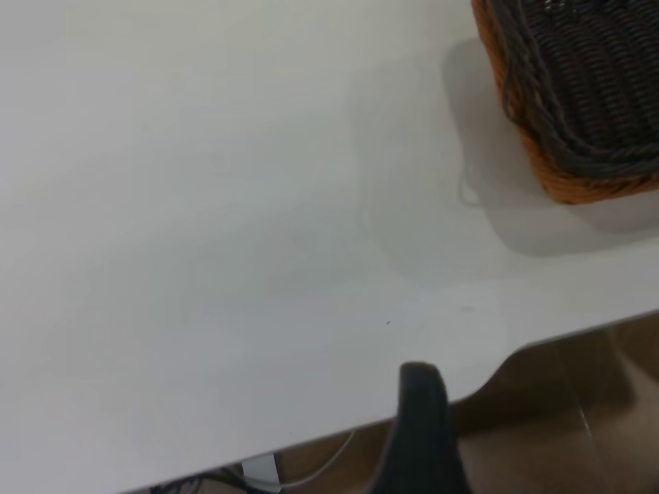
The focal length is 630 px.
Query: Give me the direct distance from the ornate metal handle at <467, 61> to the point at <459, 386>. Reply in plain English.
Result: I don't see an ornate metal handle.
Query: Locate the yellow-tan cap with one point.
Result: I don't see any yellow-tan cap in this image.
Query: Answer this for the image: the point at <637, 85> closer to the camera than the baskets?
Result: no
